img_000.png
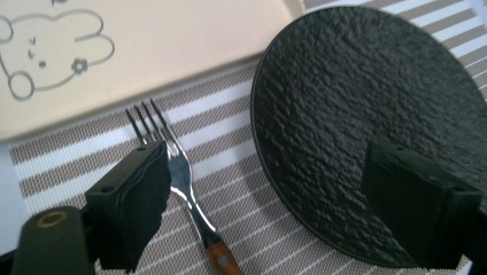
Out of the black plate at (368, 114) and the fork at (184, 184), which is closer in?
fork
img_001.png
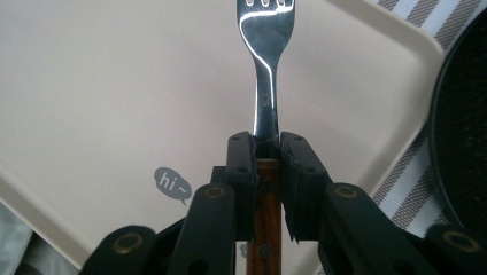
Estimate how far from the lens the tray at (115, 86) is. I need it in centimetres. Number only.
19.7
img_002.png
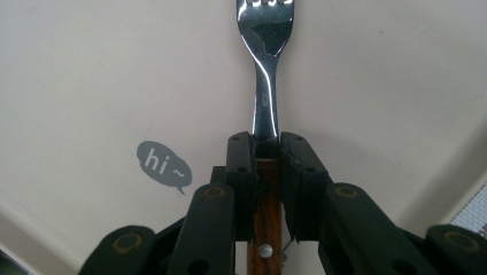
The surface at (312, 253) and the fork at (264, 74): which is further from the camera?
surface at (312, 253)
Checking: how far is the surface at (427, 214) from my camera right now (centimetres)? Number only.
11.4
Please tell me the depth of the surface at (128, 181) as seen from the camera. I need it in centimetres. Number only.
13.3
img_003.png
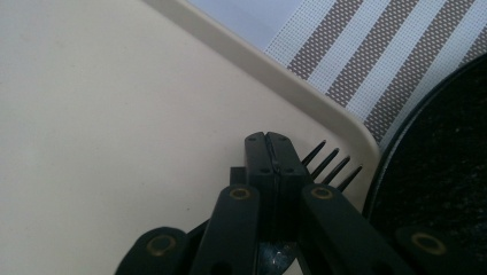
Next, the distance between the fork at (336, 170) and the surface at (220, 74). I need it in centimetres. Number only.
7.1
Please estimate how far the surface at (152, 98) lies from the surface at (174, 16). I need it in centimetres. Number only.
4.1
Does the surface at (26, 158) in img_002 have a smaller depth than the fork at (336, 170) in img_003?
no
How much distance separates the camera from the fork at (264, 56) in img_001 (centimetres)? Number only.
9.4
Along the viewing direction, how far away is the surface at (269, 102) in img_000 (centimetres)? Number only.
18.2
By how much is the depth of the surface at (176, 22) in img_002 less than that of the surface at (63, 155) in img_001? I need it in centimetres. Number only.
7.9
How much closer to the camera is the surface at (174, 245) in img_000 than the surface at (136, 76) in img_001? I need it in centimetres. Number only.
3.3
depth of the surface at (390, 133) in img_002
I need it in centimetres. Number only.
11.2
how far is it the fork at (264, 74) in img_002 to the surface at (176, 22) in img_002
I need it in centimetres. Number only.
5.8
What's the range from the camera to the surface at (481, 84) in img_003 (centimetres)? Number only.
10.3
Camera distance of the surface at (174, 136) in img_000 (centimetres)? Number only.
18.1
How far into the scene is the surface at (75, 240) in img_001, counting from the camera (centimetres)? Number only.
19.0
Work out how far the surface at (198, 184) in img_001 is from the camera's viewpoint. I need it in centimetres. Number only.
18.4
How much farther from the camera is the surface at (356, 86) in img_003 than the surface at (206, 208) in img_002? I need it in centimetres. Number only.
5.9
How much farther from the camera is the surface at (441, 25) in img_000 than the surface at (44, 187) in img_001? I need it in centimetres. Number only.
6.3
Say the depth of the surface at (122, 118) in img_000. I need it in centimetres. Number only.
17.8
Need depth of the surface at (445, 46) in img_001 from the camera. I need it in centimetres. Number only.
17.1
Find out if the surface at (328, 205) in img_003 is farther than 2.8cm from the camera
yes
